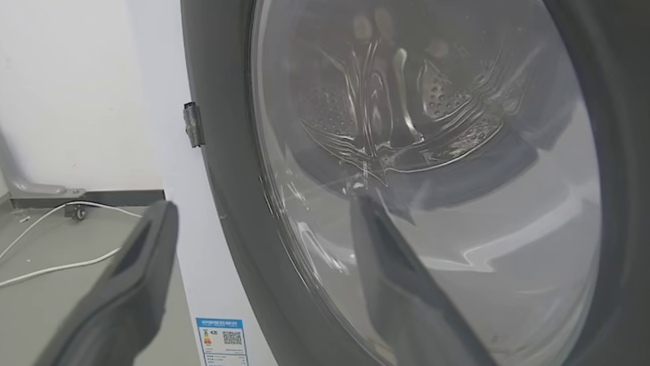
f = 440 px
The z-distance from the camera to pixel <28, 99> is 106.1 cm.
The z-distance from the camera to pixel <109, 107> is 107.2 cm.
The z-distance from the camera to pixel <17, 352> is 74.8 cm.
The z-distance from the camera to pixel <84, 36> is 98.9 cm.
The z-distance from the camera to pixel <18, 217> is 116.2 cm.
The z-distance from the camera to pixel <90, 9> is 96.0 cm.
